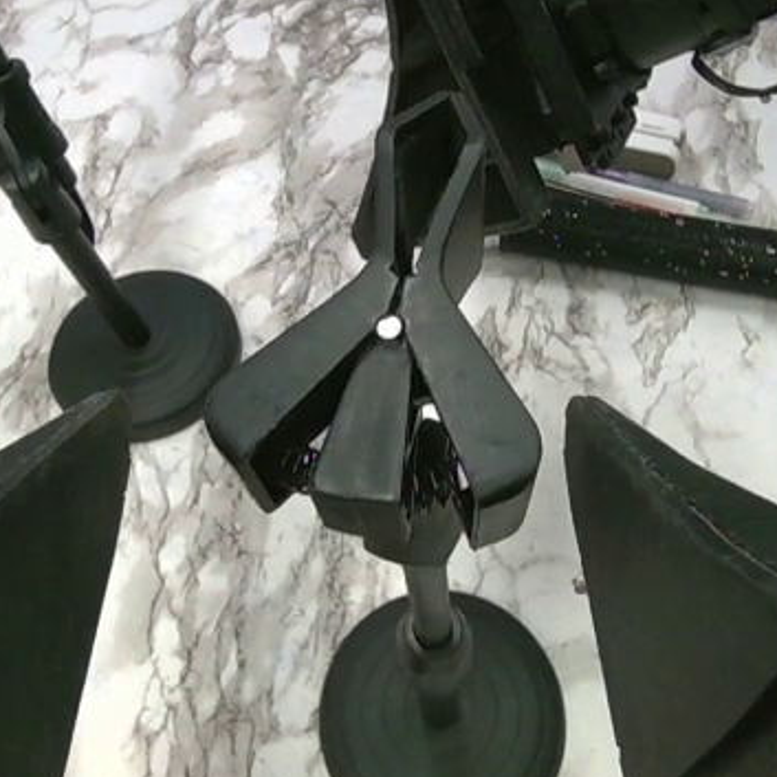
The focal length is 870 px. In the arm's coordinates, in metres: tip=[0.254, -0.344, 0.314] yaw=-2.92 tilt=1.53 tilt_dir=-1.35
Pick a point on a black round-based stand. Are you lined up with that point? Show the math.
Black round-based stand: at (483, 769)
Going straight down, the gripper lands at: (346, 417)
Offset right in the picture ≈ 0.021 m
Offset up in the picture ≈ -0.009 m
Picture right, in the arm's axes = (cos(yaw), sin(yaw)) = (cos(-2.92), sin(-2.92)) = (-0.976, -0.220)
Picture up, in the arm's axes = (-sin(yaw), cos(yaw)) = (0.220, -0.976)
Move = offset right · picture right + offset up · picture up = 0.021 · (-0.976, -0.220) + (-0.009) · (0.220, -0.976) = (-0.022, 0.004) m
Goal = tip + move = (0.254, -0.344) + (-0.022, 0.004) = (0.232, -0.340) m
Distance to move = √((-0.022)² + 0.004²) = 0.022 m
Lined up (within 0.02 m)? 0.022 ≥ 0.02, so no
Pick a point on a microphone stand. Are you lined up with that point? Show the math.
Microphone stand: at (150, 335)
Going straight down, the gripper lands at: (346, 417)
Offset right in the picture ≈ -0.155 m
Offset up in the picture ≈ 0.216 m
Picture right, in the arm's axes = (cos(yaw), sin(yaw)) = (cos(-2.92), sin(-2.92)) = (-0.976, -0.220)
Picture up, in the arm's axes = (-sin(yaw), cos(yaw)) = (0.220, -0.976)
Move = offset right · picture right + offset up · picture up = -0.155 · (-0.976, -0.220) + 0.216 · (0.220, -0.976) = (0.199, -0.177) m
Goal = tip + move = (0.254, -0.344) + (0.199, -0.177) = (0.453, -0.521) m
Distance to move = √(0.199² + (-0.177)²) = 0.266 m
Lined up (within 0.02 m)? 0.266 ≥ 0.02, so no
